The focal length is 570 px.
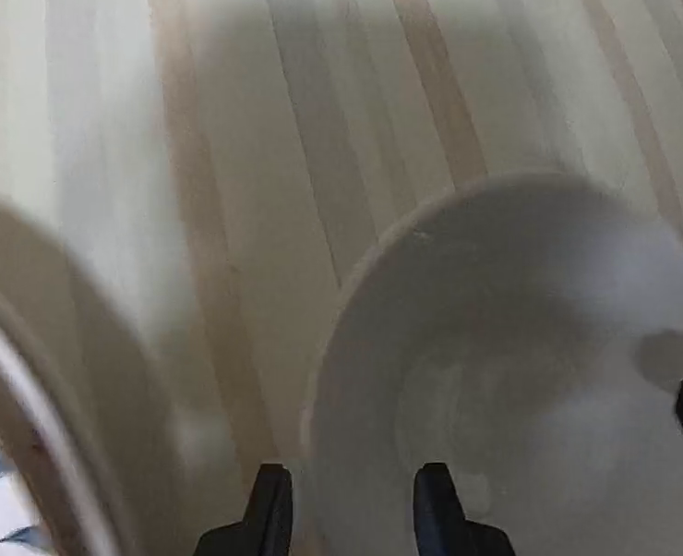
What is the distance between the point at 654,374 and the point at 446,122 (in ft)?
0.341

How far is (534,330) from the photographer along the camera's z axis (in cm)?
15.7

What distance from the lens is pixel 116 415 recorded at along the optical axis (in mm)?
154

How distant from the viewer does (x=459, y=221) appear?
0.131 m

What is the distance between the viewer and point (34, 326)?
0.155 meters

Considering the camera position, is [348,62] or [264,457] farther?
[348,62]

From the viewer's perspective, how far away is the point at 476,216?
0.132 meters

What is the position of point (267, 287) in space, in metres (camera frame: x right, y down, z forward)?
(-0.022, 0.003, 0.167)

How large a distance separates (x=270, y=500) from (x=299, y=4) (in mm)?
162

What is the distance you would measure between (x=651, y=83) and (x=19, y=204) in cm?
24.1

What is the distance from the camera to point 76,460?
0.373 ft

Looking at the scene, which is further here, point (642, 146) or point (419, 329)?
point (642, 146)

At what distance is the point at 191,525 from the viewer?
15.1 cm

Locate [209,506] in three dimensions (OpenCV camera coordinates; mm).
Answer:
(-39, 66, 153)

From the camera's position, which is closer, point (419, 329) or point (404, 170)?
point (419, 329)

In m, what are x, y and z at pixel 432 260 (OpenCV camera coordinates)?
(0.022, -0.004, 0.137)

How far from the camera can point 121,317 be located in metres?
0.159

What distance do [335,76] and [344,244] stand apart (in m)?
0.058

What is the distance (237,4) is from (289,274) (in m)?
0.099

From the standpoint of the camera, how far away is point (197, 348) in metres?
0.161
